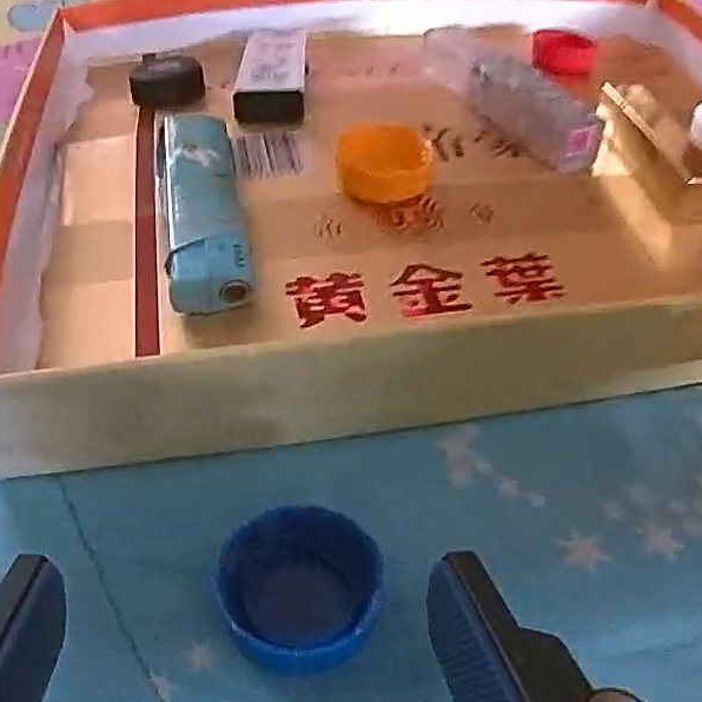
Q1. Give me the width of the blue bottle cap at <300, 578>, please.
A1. 3.0 cm

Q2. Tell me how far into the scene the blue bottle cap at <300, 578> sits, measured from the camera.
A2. 13.4 cm

